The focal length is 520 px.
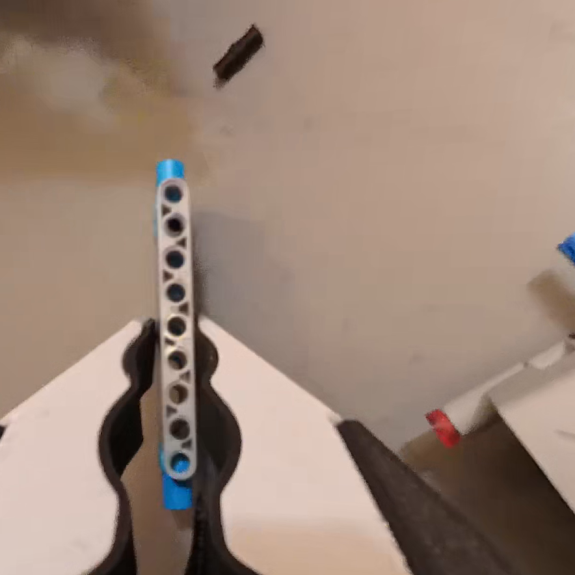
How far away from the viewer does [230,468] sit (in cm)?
8.3

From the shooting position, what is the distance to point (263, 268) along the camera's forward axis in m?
0.15

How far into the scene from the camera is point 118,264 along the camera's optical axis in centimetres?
17.1

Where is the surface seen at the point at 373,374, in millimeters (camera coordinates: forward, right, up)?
(138, 21, -23)

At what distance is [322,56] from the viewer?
0.523ft

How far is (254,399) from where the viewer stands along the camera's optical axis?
0.10 meters

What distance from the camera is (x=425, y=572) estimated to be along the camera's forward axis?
6.9 cm

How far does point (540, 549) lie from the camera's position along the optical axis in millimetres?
119

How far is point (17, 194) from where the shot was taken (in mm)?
193

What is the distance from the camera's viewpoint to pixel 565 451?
0.09 metres

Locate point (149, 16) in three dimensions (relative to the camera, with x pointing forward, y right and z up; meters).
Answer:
(0.185, -0.047, 0.088)
